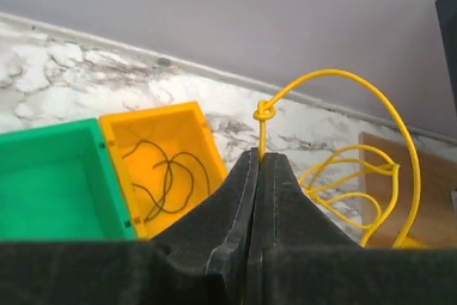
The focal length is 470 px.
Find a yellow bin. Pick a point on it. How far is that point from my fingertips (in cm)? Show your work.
Where the fingertips would meet: pixel (265, 164), depth ≈ 14.9 cm
Yellow bin: pixel (166, 159), depth ≈ 59.2 cm
Forward = object depth − fingertip depth = 59.2 − 14.9 = 44.3 cm
Right of the fingertips ≈ -14.4 cm
Down from the fingertips ≈ 5.0 cm
Distance = √(forward² + right² + down²) = √(44.3² + (-14.4)² + 5.0²) = 46.8 cm
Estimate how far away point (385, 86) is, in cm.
76.2
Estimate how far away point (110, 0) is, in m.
0.610
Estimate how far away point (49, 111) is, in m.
0.566
